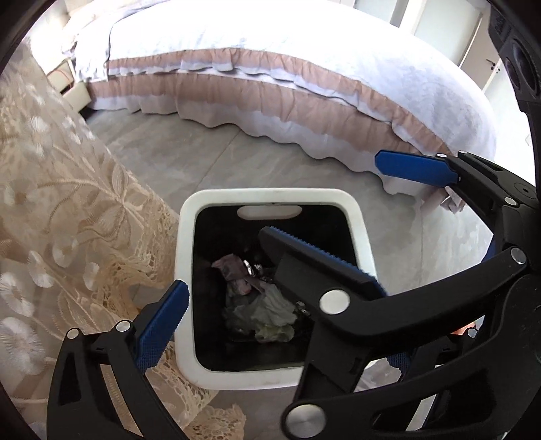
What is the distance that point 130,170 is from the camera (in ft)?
1.936

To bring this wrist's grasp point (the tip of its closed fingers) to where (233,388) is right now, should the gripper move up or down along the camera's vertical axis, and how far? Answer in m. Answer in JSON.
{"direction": "down", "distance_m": 0.108}

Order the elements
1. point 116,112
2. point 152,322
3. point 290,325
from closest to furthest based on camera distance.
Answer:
point 152,322 < point 290,325 < point 116,112

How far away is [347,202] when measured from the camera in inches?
9.38

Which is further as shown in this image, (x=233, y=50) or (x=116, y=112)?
(x=116, y=112)

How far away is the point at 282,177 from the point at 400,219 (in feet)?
1.358

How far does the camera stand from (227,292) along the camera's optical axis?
41.2 centimetres

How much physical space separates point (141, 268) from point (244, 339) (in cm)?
29.4

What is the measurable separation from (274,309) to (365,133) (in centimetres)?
48.8

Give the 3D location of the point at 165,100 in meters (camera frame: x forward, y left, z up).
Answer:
(0.625, 0.414, 0.491)

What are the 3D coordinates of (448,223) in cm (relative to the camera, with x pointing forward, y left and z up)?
(61.8, -71.9, 1.3)

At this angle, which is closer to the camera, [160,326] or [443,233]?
[160,326]

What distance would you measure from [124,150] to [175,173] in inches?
11.81

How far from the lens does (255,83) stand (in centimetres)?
47.5

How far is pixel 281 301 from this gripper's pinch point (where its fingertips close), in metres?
0.274

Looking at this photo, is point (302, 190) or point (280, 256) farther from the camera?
point (302, 190)

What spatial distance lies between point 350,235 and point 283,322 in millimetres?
226

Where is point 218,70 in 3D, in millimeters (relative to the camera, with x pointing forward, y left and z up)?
(455, 152, 443)

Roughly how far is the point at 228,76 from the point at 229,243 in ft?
1.598

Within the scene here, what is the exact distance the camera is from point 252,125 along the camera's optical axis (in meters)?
0.628

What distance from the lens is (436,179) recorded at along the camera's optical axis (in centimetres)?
9.4

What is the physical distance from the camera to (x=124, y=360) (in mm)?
45

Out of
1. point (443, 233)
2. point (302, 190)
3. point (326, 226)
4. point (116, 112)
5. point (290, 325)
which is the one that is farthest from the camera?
point (116, 112)

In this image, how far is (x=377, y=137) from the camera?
18.59 inches

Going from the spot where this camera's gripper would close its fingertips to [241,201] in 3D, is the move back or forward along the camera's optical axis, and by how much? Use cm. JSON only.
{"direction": "forward", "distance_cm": 9.8}

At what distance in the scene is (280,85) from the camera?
45.7 cm

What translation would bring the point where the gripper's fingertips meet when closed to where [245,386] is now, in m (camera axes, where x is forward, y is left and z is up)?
(0.012, 0.023, -0.107)
